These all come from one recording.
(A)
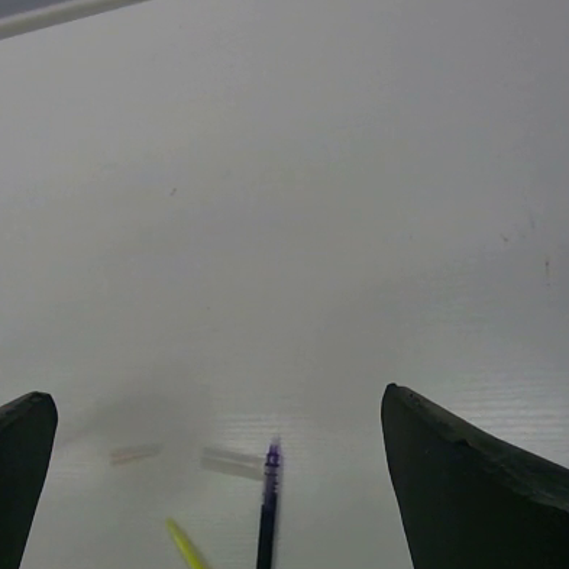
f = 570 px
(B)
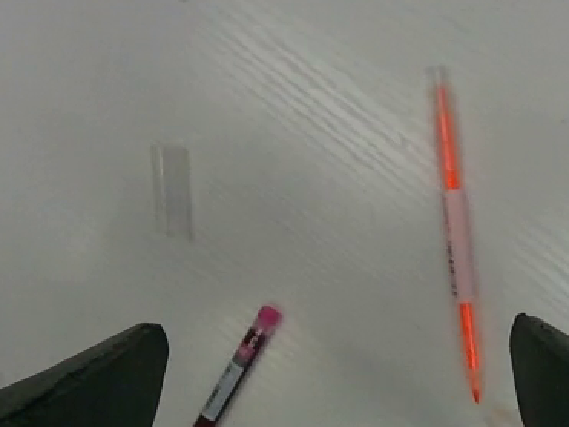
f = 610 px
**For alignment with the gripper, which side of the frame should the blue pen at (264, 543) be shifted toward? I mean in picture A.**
Left.

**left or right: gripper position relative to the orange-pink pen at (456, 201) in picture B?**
Left.

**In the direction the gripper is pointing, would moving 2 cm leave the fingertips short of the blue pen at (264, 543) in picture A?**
Yes.

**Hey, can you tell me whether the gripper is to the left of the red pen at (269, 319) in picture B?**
No.

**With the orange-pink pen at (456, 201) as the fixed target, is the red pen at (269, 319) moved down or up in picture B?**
Up.

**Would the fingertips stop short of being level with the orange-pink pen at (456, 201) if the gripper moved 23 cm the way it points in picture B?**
No.

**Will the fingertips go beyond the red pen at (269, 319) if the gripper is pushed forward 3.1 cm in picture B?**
No.

